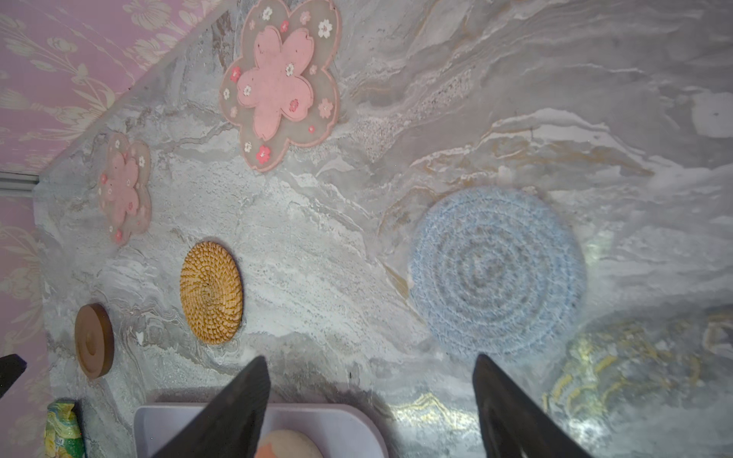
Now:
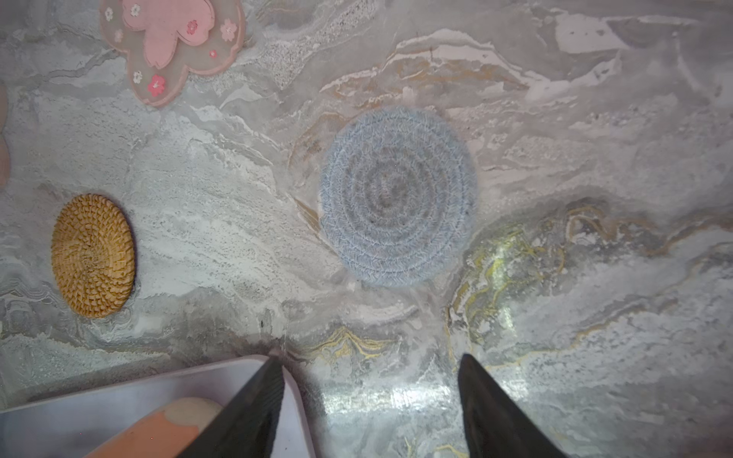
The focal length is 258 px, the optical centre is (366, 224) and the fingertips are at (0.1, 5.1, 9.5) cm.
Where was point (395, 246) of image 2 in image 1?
[489, 326]
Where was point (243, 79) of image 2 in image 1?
[337, 151]
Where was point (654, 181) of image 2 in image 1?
out of view
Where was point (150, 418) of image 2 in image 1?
[261, 449]
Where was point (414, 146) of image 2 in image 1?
[512, 229]
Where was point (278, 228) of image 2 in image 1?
[367, 289]
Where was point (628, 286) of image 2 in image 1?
out of view
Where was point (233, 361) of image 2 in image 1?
[326, 407]
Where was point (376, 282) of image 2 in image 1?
[467, 359]
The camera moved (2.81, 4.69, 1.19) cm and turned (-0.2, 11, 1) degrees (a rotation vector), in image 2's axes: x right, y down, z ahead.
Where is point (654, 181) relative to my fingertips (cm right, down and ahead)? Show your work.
Match in image 1: out of view, so can't triangulate
Depth ≈ 13.6 cm
Right of the camera ≈ 15.3 cm
Down from the camera ≈ -2.1 cm
Offset = (right, down, depth) - fingertips = (15.3, -2.1, 13.6) - (0.1, 5.1, 9.5) = (15.2, -7.2, 4.1) cm
Between the fingers? no
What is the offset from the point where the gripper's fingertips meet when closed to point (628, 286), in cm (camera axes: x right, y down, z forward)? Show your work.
Match in image 1: out of view, so can't triangulate
Depth ≈ 14.0 cm
Right of the camera ≈ 14.2 cm
Down from the camera ≈ 3.2 cm
Offset = (right, down, depth) - fingertips = (14.2, 3.2, 14.0) - (0.1, 5.1, 9.5) = (14.1, -1.9, 4.5) cm
Between the fingers? no
